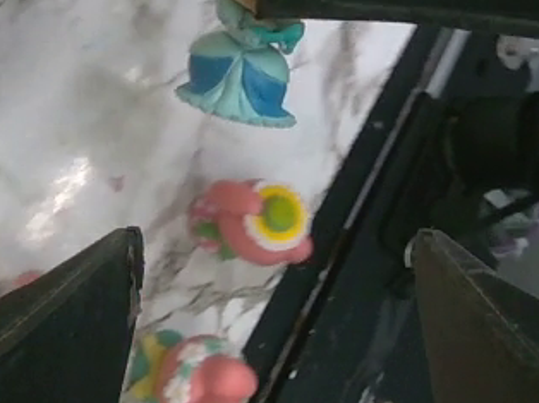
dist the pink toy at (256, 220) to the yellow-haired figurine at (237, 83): 6.6 inches.
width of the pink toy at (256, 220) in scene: 1.5 inches.
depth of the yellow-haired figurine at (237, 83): 5.5 inches.
